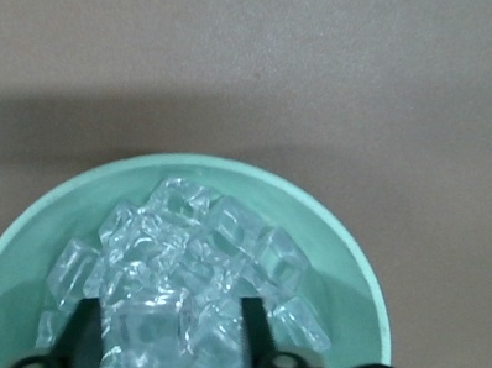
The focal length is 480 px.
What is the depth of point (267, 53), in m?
0.190
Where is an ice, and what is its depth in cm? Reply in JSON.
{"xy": [77, 261], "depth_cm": 17.4}
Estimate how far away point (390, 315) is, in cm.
20.6
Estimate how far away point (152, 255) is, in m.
0.176
